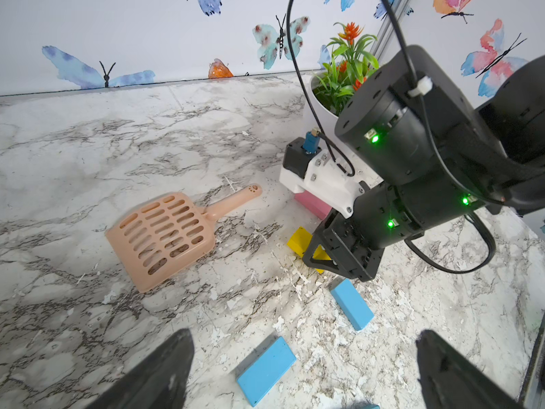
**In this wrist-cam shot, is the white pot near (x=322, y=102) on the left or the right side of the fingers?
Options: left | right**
right

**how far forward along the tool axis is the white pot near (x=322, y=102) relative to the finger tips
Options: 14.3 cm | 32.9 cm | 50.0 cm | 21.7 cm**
32.9 cm

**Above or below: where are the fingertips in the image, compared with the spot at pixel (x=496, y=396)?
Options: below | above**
above

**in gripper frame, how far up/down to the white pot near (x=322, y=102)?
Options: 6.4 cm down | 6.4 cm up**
6.4 cm up

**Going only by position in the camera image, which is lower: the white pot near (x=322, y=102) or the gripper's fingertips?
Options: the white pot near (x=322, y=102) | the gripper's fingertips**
the gripper's fingertips

